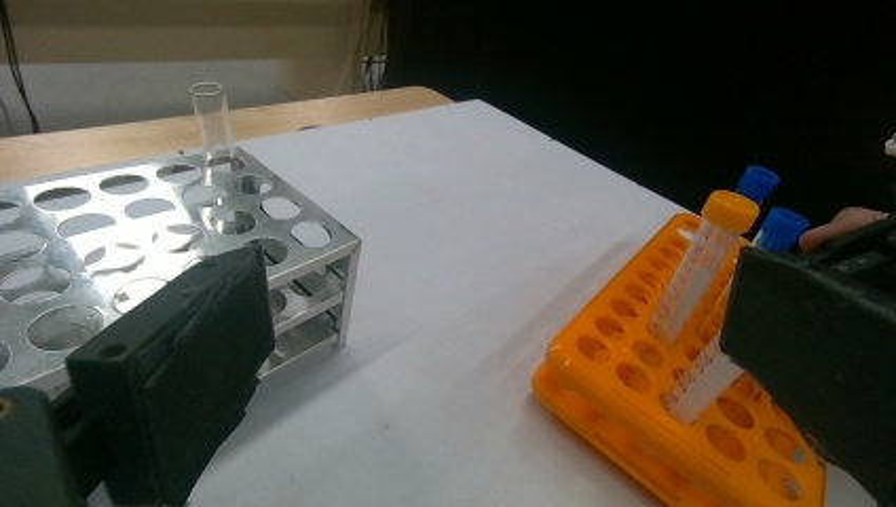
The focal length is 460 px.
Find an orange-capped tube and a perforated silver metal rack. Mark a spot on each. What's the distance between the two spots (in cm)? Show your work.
Orange-capped tube: at (730, 212), depth ≈ 19.9 cm
Perforated silver metal rack: at (110, 227), depth ≈ 18.1 cm
Difference across the image ≈ 25.7 cm
Depth difference = 19.9 − 18.1 = 1.8 cm
Distance = √(difference across the image² + depth difference²) = √(25.7² + 1.8²) = 25.8 cm
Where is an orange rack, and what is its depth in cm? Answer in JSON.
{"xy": [730, 459], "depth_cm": 19.3}
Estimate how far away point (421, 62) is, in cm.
146.1
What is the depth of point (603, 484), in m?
0.22
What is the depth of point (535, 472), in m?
0.22
